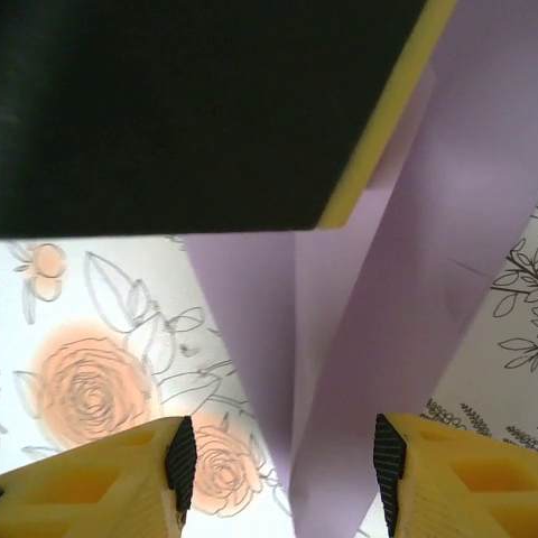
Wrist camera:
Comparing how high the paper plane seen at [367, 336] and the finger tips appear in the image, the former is higher.
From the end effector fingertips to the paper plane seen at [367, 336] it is 1.4 in.
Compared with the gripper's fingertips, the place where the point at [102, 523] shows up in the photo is lower.
